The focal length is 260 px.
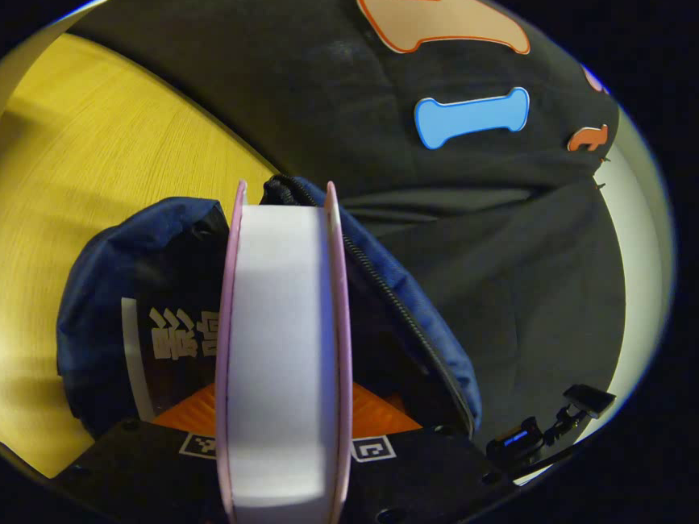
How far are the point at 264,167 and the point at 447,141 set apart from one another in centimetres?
39.3

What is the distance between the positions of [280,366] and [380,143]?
50.1cm

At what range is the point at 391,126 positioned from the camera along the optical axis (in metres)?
0.416

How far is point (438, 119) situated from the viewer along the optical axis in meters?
0.395

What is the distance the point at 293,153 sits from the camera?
0.482 metres

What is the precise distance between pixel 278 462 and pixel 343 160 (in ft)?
1.832

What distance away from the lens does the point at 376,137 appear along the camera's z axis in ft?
1.461

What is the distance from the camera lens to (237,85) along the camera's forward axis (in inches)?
11.12

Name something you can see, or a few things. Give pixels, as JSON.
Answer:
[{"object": "zipper", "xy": [409, 325]}]

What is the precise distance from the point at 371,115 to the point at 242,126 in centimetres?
23.5

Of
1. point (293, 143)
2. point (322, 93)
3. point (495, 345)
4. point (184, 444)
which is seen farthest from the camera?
point (495, 345)

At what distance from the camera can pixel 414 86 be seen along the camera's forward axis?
0.318 meters

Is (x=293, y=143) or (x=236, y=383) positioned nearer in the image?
(x=236, y=383)

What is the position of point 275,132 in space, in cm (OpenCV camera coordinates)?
(-12.4, -27.6, 41.1)

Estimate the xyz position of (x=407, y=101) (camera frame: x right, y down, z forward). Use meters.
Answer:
(0.118, -0.304, 0.355)

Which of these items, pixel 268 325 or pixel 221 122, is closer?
pixel 268 325

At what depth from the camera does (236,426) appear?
61 millimetres

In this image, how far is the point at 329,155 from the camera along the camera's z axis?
498 millimetres
